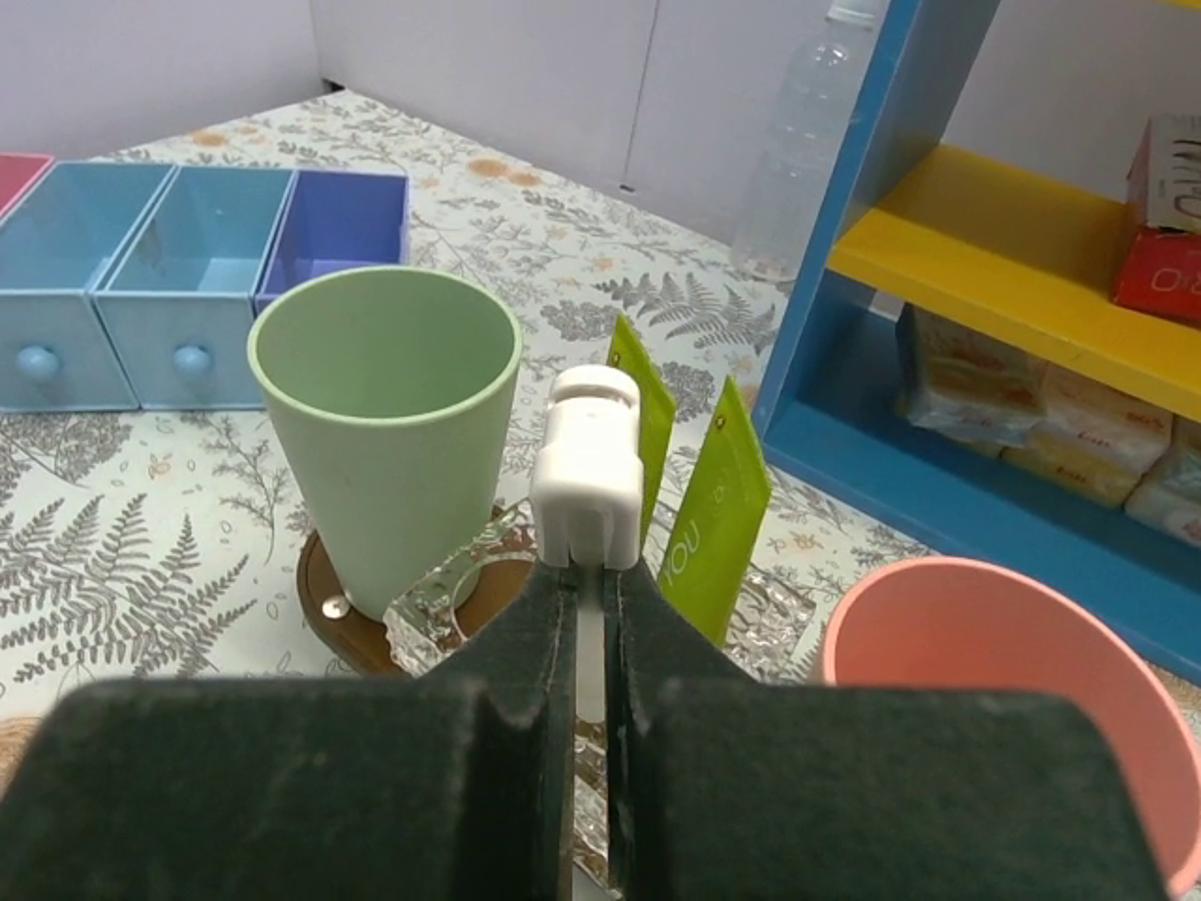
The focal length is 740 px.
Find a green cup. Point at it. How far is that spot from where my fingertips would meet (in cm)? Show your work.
Where the fingertips would meet: pixel (594, 553), depth ≈ 14.9 cm
Green cup: pixel (385, 365), depth ≈ 28.9 cm
Forward = object depth − fingertip depth = 28.9 − 14.9 = 14.0 cm
Right of the fingertips ≈ -8.3 cm
Down from the fingertips ≈ -5.6 cm
Total distance = √(forward² + right² + down²) = √(14.0² + (-8.3)² + (-5.6)²) = 17.2 cm
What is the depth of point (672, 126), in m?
0.644
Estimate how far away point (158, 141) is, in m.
0.666
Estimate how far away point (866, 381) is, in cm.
50.3
